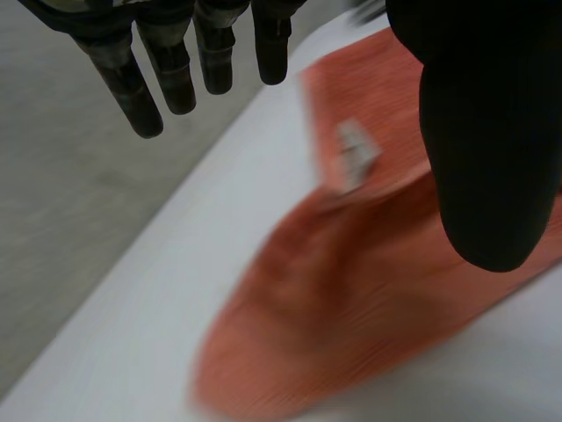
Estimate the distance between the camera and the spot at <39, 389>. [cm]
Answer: The spot at <39, 389> sits about 43.7cm away.
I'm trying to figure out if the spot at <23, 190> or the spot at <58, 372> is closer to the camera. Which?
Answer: It looks like the spot at <58, 372> is nearer.
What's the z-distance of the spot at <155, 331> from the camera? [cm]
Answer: About 34.0cm from the camera.
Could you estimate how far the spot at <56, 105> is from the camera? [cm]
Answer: It's 55.8cm away.
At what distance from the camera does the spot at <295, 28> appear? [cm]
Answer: Maybe 88.1cm.
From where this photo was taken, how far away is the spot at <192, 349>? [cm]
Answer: The spot at <192, 349> sits about 28.1cm away.
